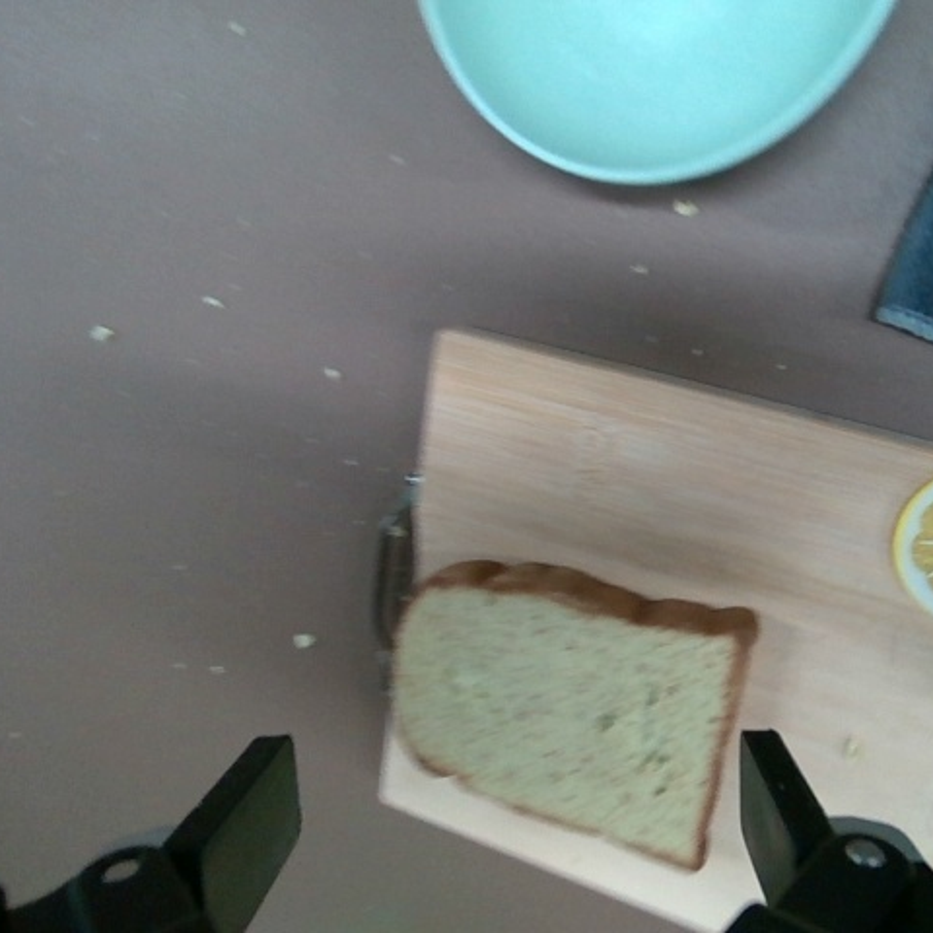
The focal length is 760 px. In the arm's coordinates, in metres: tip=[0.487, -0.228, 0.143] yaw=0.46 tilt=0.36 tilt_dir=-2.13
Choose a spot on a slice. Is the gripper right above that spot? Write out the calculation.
Slice: at (576, 698)
Spot straight below the gripper: (642, 528)
Gap right in the image ≈ -0.022 m
Gap up in the image ≈ -0.067 m
Image right, in the arm's axes = (cos(yaw), sin(yaw)) = (cos(0.46), sin(0.46)) = (0.896, 0.444)
Image up, in the arm's axes = (-sin(yaw), cos(yaw)) = (-0.444, 0.896)
Move = gap right * image right + gap up * image up = -0.022 * (0.896, 0.444) + (-0.067) * (-0.444, 0.896) = (0.010, -0.070) m
Goal = tip + move = (0.487, -0.228) + (0.010, -0.070) = (0.497, -0.298) m
Length of the move = sqrt(0.010^2 + (-0.070)^2) = 0.071 m
Lined up (within 0.02 m)? 0.071 >= 0.02, so no
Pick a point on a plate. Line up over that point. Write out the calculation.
Plate: at (628, 92)
Spot straight below the gripper: (642, 528)
Gap right in the image ≈ -0.005 m
Gap up in the image ≈ 0.149 m
Image right, in the arm's axes = (cos(yaw), sin(yaw)) = (cos(0.46), sin(0.46)) = (0.896, 0.444)
Image up, in the arm's axes = (-sin(yaw), cos(yaw)) = (-0.444, 0.896)
Move = gap right * image right + gap up * image up = -0.005 * (0.896, 0.444) + 0.149 * (-0.444, 0.896) = (-0.071, 0.131) m
Goal = tip + move = (0.487, -0.228) + (-0.071, 0.131) = (0.416, -0.097) m
Length of the move = sqrt((-0.071)^2 + 0.131^2) = 0.149 m
Lined up before the move (within 0.02 m)? 0.149 >= 0.02, so no
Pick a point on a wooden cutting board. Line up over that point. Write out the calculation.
Wooden cutting board: at (657, 484)
Spot straight below the gripper: (642, 528)
Gap right in the image ≈ 0.005 m
Gap up in the image ≈ 0.017 m
Image right, in the arm's axes = (cos(yaw), sin(yaw)) = (cos(0.46), sin(0.46)) = (0.896, 0.444)
Image up, in the arm's axes = (-sin(yaw), cos(yaw)) = (-0.444, 0.896)
Move = gap right * image right + gap up * image up = 0.005 * (0.896, 0.444) + 0.017 * (-0.444, 0.896) = (-0.003, 0.017) m
Goal = tip + move = (0.487, -0.228) + (-0.003, 0.017) = (0.484, -0.211) m
Length of the move = sqrt((-0.003)^2 + 0.017^2) = 0.017 m
Lined up before the move (within 0.02 m)? 0.017 < 0.02, so yes
